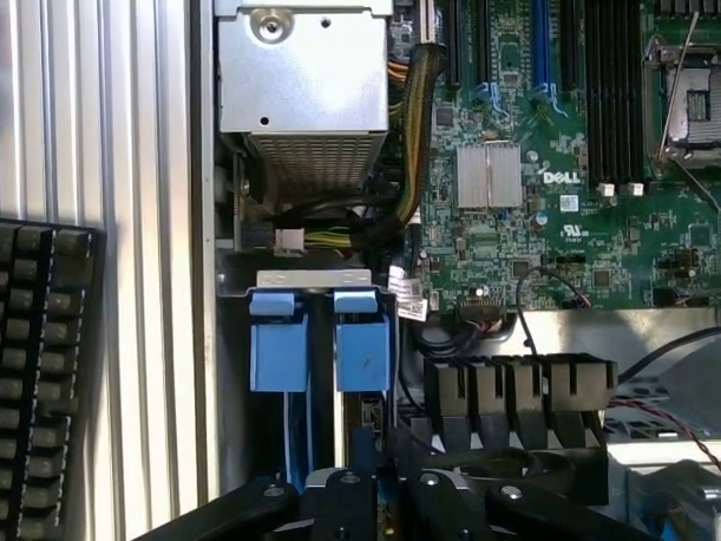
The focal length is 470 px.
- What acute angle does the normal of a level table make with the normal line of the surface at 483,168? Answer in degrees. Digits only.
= 6
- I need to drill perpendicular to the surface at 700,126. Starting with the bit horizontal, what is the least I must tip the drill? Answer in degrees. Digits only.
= 84
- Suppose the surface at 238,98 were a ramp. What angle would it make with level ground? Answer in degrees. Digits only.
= 2
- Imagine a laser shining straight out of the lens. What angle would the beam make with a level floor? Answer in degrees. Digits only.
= 87
